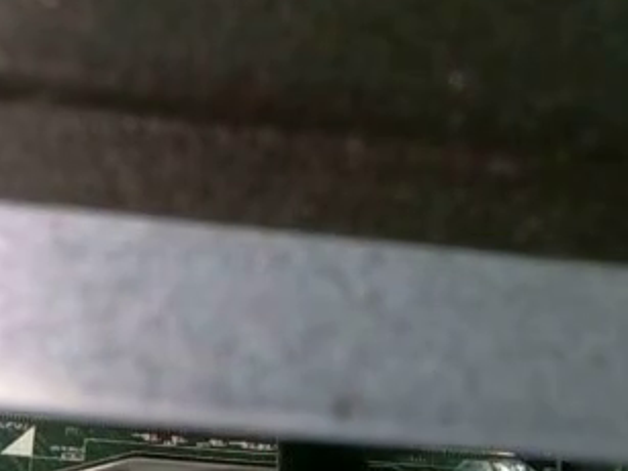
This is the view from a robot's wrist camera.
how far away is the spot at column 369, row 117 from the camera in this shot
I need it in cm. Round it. Its depth is about 3 cm.
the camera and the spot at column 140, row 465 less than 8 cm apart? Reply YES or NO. NO
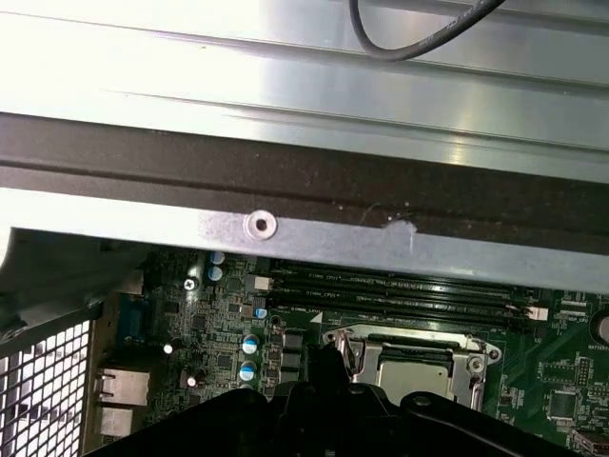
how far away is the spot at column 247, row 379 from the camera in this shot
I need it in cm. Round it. Its depth is about 21 cm.
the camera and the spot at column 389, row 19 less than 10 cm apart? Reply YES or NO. NO
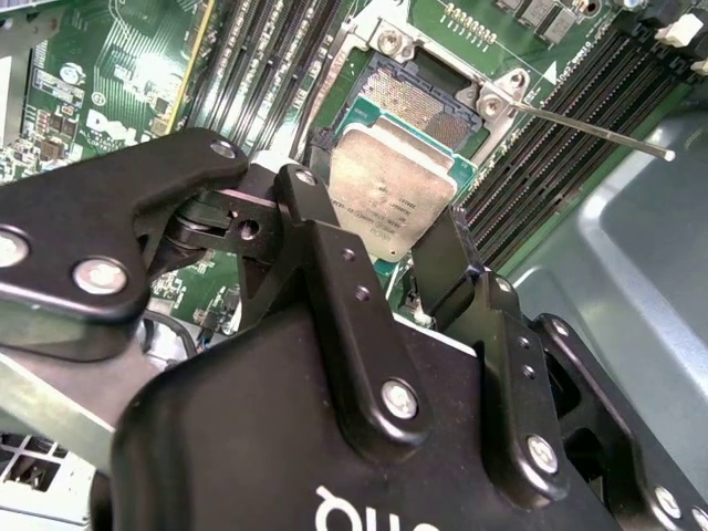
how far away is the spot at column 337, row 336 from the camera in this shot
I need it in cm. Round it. Its depth is about 7 cm.
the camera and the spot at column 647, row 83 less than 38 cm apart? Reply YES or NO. YES
